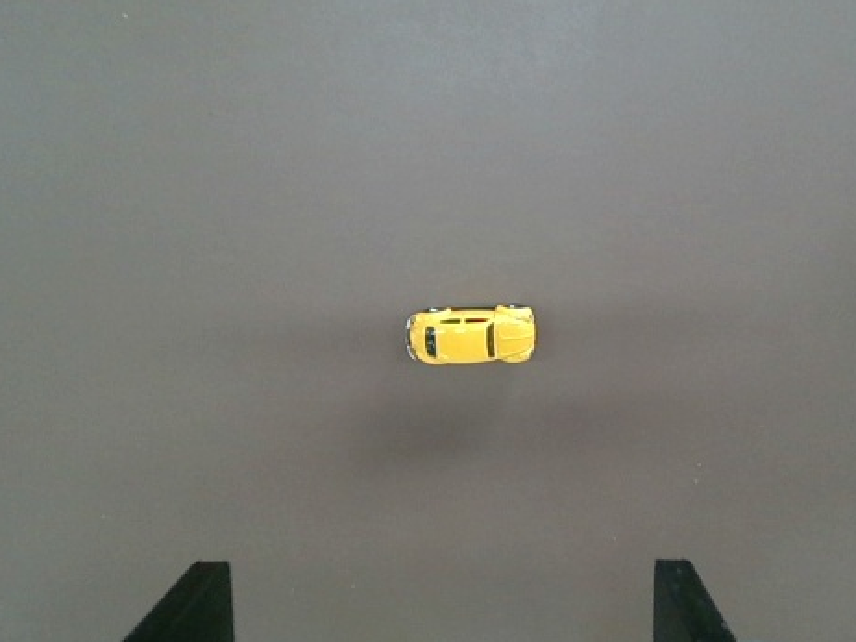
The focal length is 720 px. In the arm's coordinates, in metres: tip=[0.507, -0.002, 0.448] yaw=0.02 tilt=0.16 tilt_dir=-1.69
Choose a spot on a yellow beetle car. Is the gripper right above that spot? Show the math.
Yellow beetle car: at (487, 333)
Where the gripper would land: (488, 243)
Gap right in the image ≈ -0.002 m
Gap up in the image ≈ -0.070 m
Image right, in the arm's axes = (cos(yaw), sin(yaw)) = (cos(0.02), sin(0.02)) = (1.000, 0.020)
Image up, in the arm's axes = (-sin(yaw), cos(yaw)) = (-0.020, 1.000)
Move = gap right × image right + gap up × image up = -0.002 × (1.000, 0.020) + (-0.070) × (-0.020, 1.000) = (-0.001, -0.070) m
New position = tip + move = (0.507, -0.002) + (-0.001, -0.070) = (0.506, -0.072) m
Distance to move = √((-0.001)² + (-0.070)²) = 0.070 m
Lined up (within 0.02 m)? 0.070 ≥ 0.02, so no
